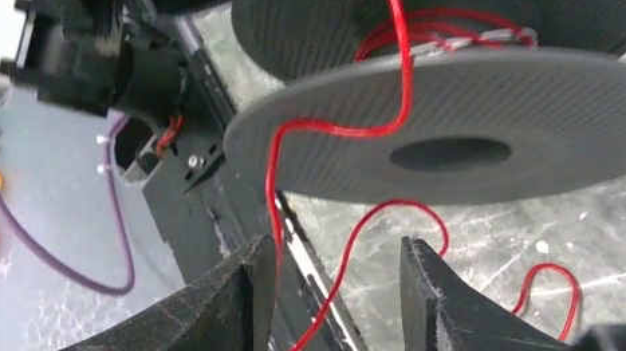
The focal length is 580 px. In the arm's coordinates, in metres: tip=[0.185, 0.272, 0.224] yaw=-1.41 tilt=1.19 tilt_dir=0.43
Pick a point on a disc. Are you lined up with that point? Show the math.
Disc: pixel (536, 122)
Spot straight below the gripper: (567, 287)
Error right in the picture ≈ 0.032 m (as if seen from straight overhead; perspective puts the point's pixel left of the landing spot)
Error up in the picture ≈ 0.051 m
Picture right, in the arm's axes = (cos(yaw), sin(yaw)) = (cos(-1.41), sin(-1.41)) = (0.160, -0.987)
Picture up, in the arm's axes = (-sin(yaw), cos(yaw)) = (0.987, 0.160)
Move = error right × picture right + error up × picture up = 0.032 × (0.160, -0.987) + 0.051 × (0.987, 0.160) = (0.055, -0.023) m
New position = tip + move = (0.185, 0.272) + (0.055, -0.023) = (0.240, 0.249) m
Distance to move = √(0.055² + (-0.023)²) = 0.060 m
Lined up (within 0.02 m)? 0.060 ≥ 0.02, so no
